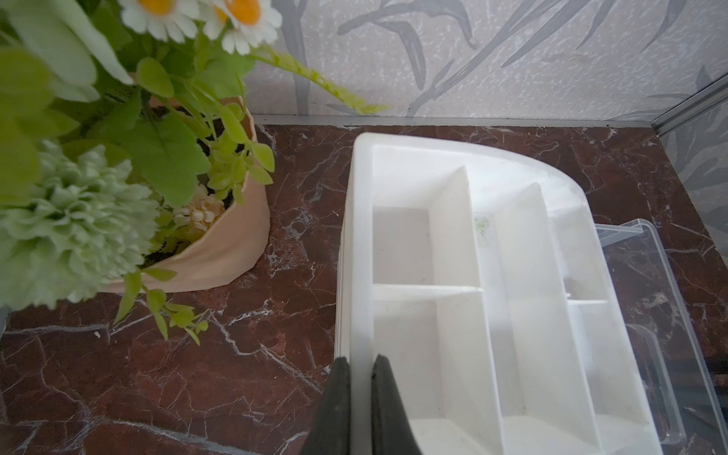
> With respect to the gripper, is the flower pot at pixel [220, 252] located on the left or on the right? Tell me briefly.
Left.
> if the hand moves 49 millimeters straight ahead, does it still fall short of the flower pot at pixel [220, 252]
Write 1 for yes and 0 for no.
1
